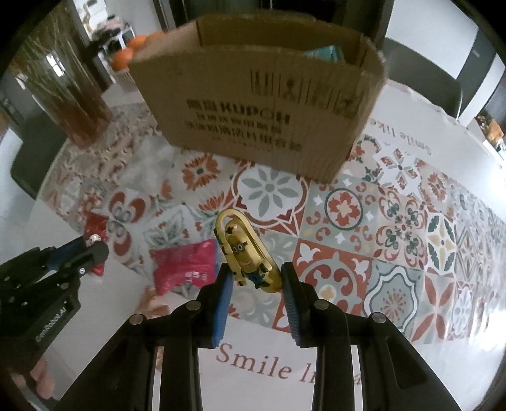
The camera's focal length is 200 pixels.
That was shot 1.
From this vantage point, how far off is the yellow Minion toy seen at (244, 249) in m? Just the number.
0.106
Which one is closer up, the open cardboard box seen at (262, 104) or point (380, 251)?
open cardboard box seen at (262, 104)
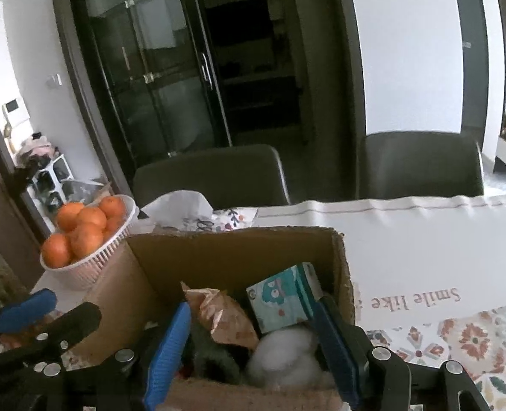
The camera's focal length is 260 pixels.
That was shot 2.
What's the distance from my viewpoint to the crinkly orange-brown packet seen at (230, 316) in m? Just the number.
0.226
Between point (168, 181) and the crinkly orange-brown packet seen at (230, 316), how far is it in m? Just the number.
0.439
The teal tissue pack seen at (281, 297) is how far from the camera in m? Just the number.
0.232
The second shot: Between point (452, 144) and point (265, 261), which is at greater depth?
point (452, 144)
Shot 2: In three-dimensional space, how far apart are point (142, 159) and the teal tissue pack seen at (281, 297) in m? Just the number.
1.582
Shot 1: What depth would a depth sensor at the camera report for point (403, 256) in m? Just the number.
0.187
